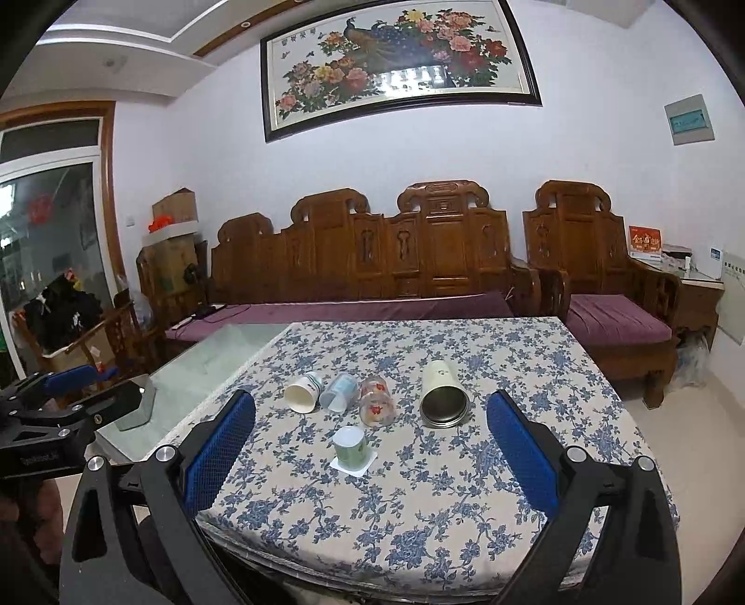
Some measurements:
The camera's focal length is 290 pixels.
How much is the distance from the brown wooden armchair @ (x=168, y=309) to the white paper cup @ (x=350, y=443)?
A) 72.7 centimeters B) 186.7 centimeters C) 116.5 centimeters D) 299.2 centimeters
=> B)
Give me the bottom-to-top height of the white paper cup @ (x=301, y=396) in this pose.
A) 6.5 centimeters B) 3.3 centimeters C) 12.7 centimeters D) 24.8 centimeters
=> A)
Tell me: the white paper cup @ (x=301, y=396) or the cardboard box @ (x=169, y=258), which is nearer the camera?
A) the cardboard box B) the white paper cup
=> B)
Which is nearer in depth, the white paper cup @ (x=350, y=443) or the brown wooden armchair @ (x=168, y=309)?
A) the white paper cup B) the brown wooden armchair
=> A)
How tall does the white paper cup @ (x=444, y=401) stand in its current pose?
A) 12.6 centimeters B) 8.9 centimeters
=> B)
